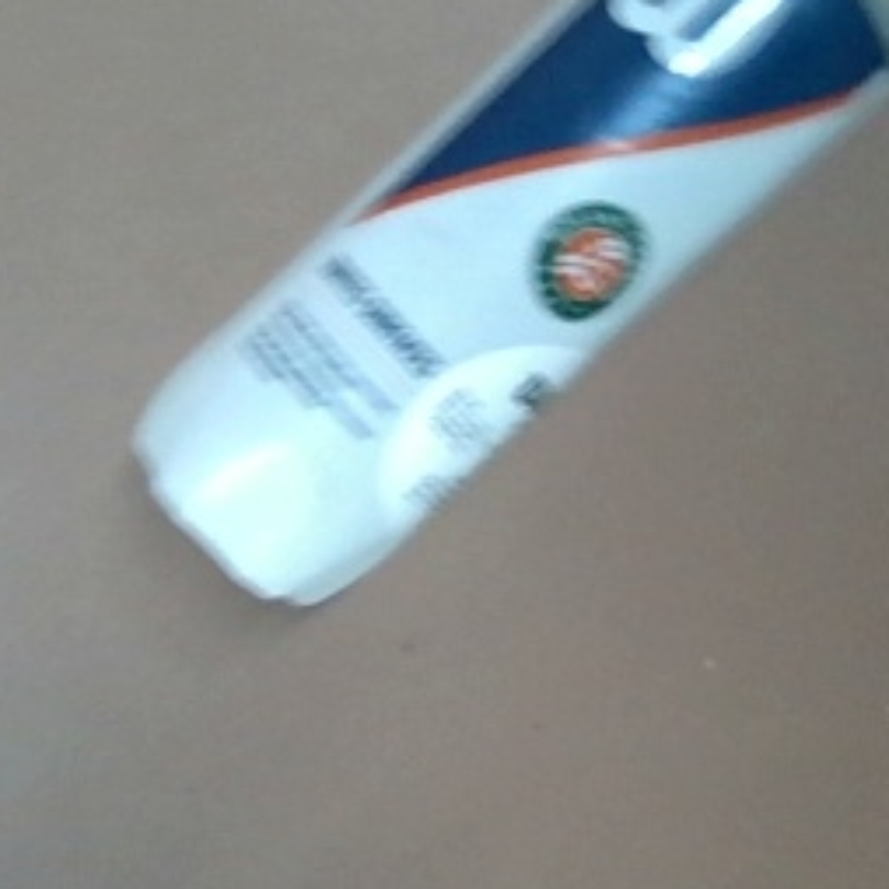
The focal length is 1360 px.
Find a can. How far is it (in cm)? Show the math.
Position in the image: (729, 40)
Opposite edges: (424, 134), (616, 333)
Apparent span = √((616 - 424)² + (333 - 134)²) = 277 px
Physical span ≈ 6.9 cm
Distance = focal length × physical span / apparent span = 1360 × 6.9 / 277 = 33.9 cm
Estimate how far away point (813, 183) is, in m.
0.39
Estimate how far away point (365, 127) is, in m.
0.39
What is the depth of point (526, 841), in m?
0.43
